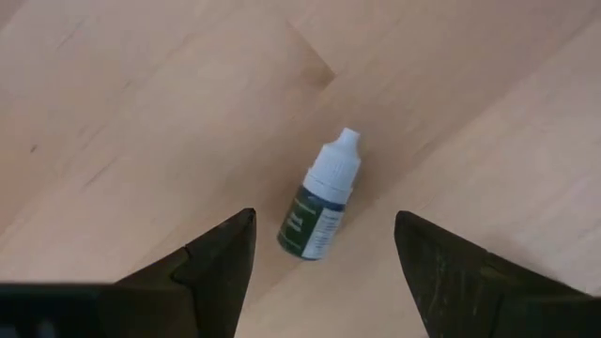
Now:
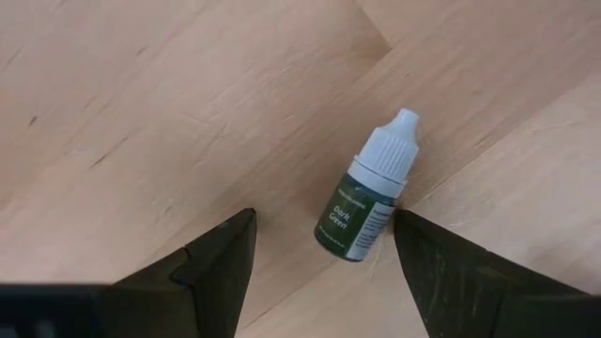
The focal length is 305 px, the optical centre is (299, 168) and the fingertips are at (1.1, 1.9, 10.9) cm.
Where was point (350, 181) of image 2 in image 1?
[304, 191]
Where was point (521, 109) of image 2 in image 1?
[453, 121]
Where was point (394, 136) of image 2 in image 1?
[339, 152]
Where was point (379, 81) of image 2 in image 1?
[328, 102]
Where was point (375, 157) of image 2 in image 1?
[323, 170]
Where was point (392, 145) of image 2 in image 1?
[337, 159]
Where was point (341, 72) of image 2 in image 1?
[295, 96]
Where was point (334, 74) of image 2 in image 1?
[290, 98]
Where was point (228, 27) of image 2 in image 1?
[202, 61]
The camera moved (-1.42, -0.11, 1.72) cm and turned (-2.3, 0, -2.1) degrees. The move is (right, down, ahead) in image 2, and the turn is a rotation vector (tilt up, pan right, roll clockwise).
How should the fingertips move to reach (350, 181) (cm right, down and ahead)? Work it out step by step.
Match in image 1: (304, 191)
Lens distortion: small
With the camera's turn undone = (304, 191) rotated by (2.3, 0, 2.1) degrees = (303, 179)
Shift in x = 303 − 350 = -47 px
Pixels from centre = 303 − 299 = 4 px
Depth = (focal length × move right − pixels from centre × move ahead) ÷ shift = (305 × (-1.42) − 4 × 1.72) ÷ (-47) = (-433.1 − 6.88) ÷ (-47) = -439.98 ÷ (-47) = 9.4 cm
Right of the camera = (x − centre x) × depth ÷ focal length = (350 − 299) × 9.4 ÷ 305 = 1.6 cm
Down from the camera = (y − centre y) × depth ÷ focal length = (181 − 168) × 9.4 ÷ 305 = 0.4 cm
From the fingertips = (right, down, depth) − fingertips = (1.6, 0.4, 9.4) − (1.1, 1.9, 10.9) = (0.5, -1.5, -1.5) cm
Is that point where the fingertips would close? no
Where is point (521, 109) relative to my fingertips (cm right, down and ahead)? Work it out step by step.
Match in image 1: (453, 121)
Lens distortion: small
With the camera's turn undone = (453, 121) rotated by (2.3, 0, 2.1) degrees = (456, 114)
Shift in x = 456 − 521 = -65 px
Pixels from centre = 456 − 299 = 157 px
Depth = (focal length × move right − pixels from centre × move ahead) ÷ shift = (305 × (-1.42) − 157 × 1.72) ÷ (-65) = (-433.1 − 270.04) ÷ (-65) = -703.14 ÷ (-65) = 10.8 cm
Right of the camera = (x − centre x) × depth ÷ focal length = (521 − 299) × 10.8 ÷ 305 = 7.9 cm
Down from the camera = (y − centre y) × depth ÷ focal length = (109 − 168) × 10.8 ÷ 305 = -2.1 cm
From the fingertips = (right, down, depth) − fingertips = (7.9, -2.1, 10.8) − (1.1, 1.9, 10.9) = (6.8, -4.0, -0.1) cm
Is that point where the fingertips would close? no
